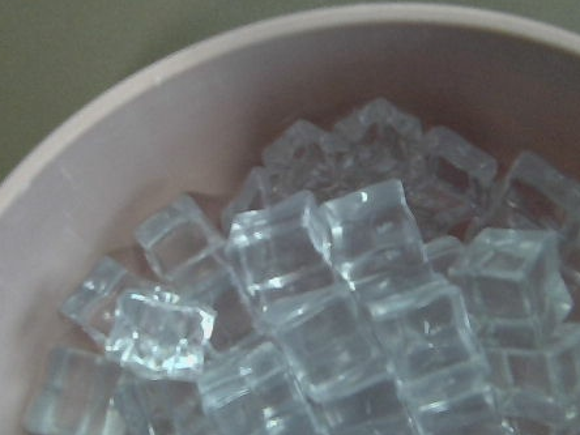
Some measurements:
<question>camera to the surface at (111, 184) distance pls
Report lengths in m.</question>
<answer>0.140 m</answer>
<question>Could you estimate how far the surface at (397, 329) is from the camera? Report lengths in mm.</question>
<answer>155 mm</answer>
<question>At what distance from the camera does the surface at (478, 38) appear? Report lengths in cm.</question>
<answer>11.9 cm</answer>
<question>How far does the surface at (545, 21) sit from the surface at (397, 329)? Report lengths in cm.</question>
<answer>12.7 cm</answer>
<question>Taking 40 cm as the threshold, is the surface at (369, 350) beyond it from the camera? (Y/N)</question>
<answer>N</answer>
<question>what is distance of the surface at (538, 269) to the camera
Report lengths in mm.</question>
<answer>157 mm</answer>
